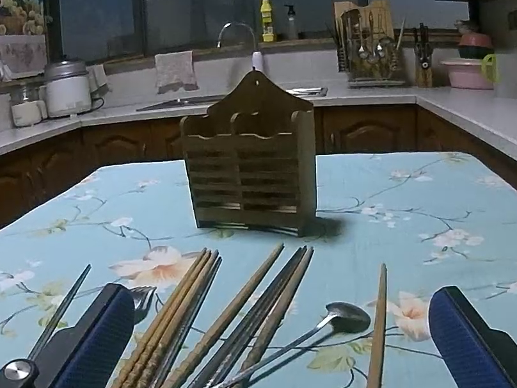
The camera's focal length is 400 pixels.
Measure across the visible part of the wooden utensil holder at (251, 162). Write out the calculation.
Real size ≈ 18.8 cm
Edges: (246, 75), (250, 227)
Size in pixels = √((250 − 246)² + (227 − 75)²) = 152 px
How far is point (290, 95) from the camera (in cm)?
46.9
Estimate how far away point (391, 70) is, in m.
1.736
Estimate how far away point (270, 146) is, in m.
0.426
